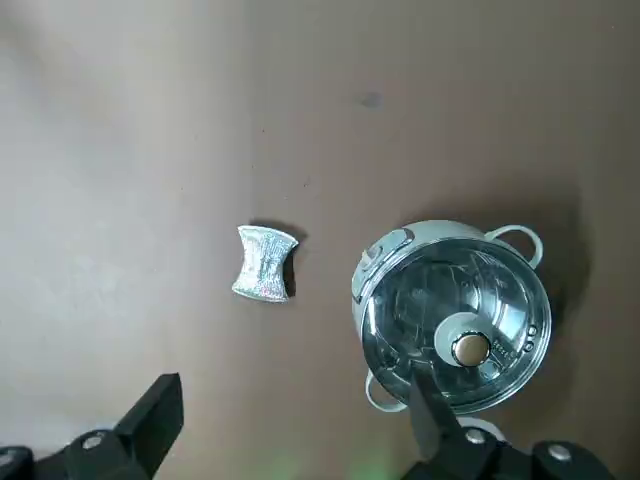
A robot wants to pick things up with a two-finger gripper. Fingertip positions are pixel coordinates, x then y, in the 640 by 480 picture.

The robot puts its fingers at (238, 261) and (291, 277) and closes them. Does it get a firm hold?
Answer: Yes

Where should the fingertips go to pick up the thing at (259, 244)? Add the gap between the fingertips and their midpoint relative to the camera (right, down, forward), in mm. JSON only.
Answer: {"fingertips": [[237, 259], [290, 267]], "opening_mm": 86, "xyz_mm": [-90, 35, 611]}

